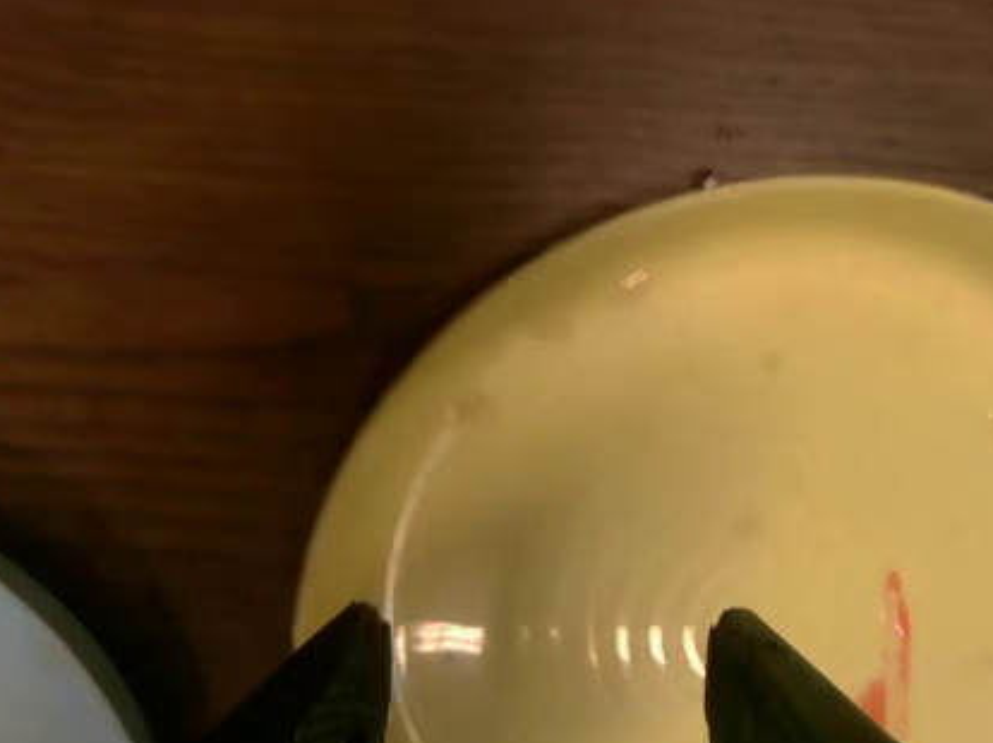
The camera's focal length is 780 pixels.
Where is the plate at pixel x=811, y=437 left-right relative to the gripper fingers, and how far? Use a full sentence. I need to move sideways to line up with the plate, and the move is 57 mm right.
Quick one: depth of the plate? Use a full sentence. The estimated depth of the plate from the camera is 168 mm.
